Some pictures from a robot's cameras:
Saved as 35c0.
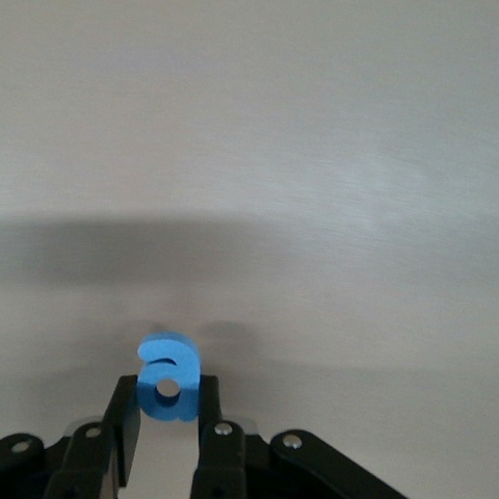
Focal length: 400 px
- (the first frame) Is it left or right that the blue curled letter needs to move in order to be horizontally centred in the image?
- right
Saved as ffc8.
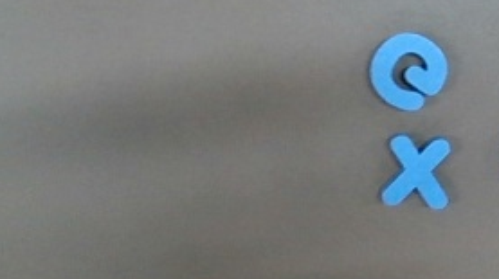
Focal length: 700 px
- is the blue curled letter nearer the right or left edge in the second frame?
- right
